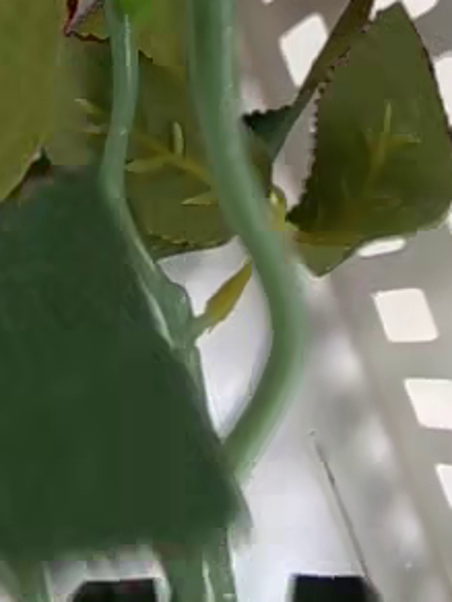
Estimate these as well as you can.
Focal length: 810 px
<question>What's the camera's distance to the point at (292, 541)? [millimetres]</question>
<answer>The depth is 221 mm.</answer>
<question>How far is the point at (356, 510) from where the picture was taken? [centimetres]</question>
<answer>22.9 cm from the camera.</answer>
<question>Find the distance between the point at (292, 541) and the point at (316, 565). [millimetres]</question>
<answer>Around 12 mm, point to point.</answer>
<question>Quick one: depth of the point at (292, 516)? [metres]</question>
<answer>Somewhere near 0.221 m.</answer>
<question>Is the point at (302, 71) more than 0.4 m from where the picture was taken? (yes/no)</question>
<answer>no</answer>
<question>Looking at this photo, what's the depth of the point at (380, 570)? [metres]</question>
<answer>That's 0.235 m.</answer>
